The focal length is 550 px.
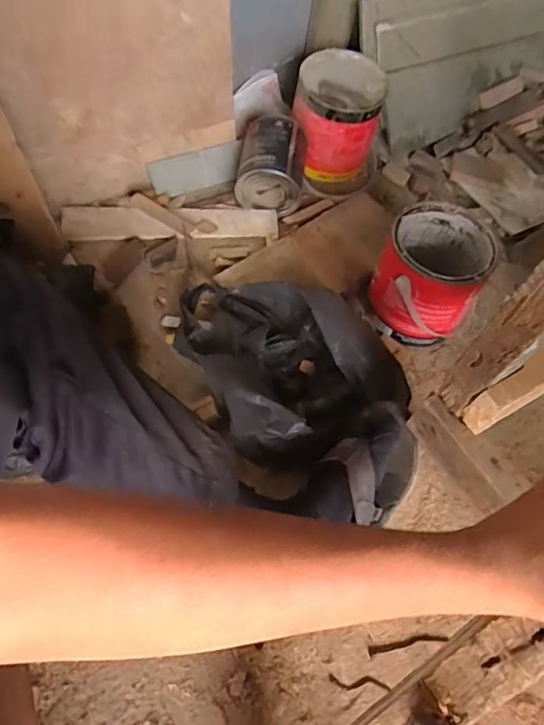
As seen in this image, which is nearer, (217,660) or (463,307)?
(217,660)

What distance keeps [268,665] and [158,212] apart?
2.286 feet

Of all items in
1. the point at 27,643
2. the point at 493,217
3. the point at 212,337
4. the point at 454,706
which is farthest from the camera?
the point at 493,217

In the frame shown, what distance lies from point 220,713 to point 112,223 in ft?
2.352

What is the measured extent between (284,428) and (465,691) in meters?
0.377

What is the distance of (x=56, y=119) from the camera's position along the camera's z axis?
819 mm

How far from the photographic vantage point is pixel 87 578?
0.229 meters

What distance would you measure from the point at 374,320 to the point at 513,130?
583 millimetres

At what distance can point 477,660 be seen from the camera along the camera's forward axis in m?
0.334

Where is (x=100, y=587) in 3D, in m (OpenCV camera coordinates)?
(-0.072, 0.095, 0.230)

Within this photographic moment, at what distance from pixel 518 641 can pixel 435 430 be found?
274 millimetres

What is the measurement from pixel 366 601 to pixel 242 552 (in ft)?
0.234

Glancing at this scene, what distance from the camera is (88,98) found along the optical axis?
816 mm

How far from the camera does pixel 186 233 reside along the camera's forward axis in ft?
2.930

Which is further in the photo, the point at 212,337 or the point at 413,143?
the point at 413,143

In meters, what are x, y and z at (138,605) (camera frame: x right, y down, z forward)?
(-0.058, 0.105, 0.236)

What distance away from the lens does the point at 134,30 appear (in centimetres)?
79.2

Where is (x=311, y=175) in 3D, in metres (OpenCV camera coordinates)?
(0.072, -0.340, 0.993)

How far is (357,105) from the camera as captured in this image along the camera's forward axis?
915 millimetres

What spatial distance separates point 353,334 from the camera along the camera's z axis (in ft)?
2.463

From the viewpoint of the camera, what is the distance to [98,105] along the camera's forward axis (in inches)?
32.69

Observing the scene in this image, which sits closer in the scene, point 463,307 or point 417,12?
point 463,307

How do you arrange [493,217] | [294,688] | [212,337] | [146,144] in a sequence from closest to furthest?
[294,688]
[212,337]
[146,144]
[493,217]
